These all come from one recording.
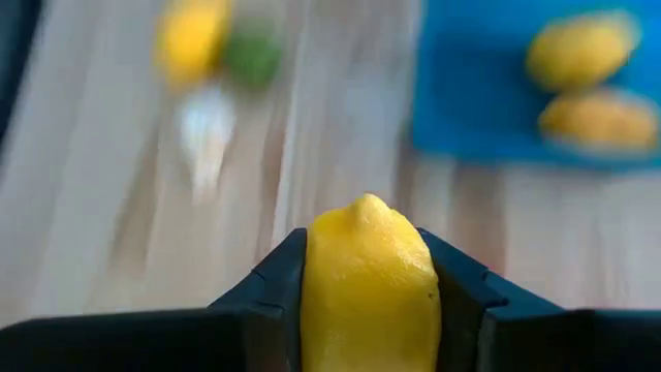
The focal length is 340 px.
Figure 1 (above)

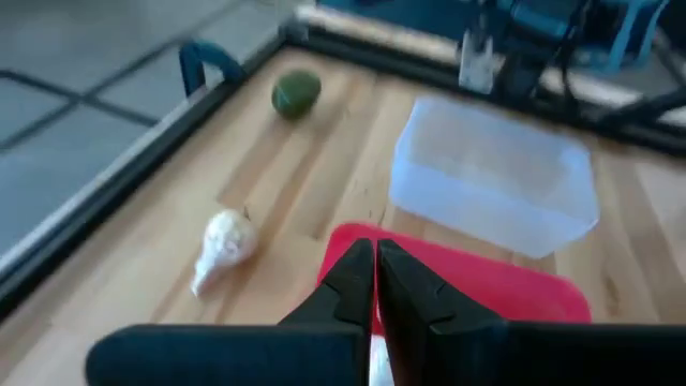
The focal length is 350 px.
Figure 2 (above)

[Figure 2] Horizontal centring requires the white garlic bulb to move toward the right.
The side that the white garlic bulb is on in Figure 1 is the left.
